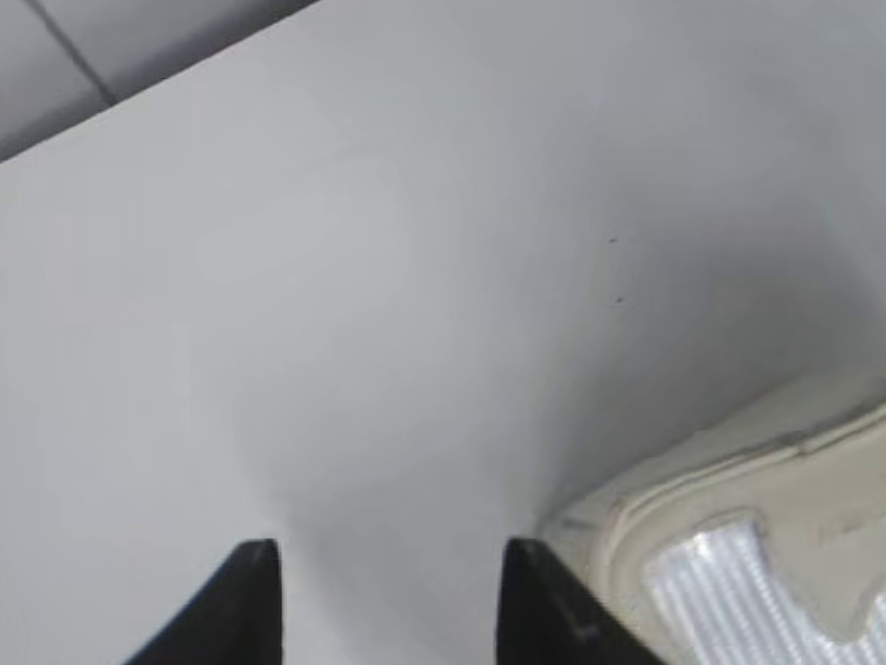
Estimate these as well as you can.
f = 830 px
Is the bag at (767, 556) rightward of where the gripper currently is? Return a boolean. True
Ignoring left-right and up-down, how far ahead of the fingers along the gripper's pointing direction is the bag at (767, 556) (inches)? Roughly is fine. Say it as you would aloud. Five inches.
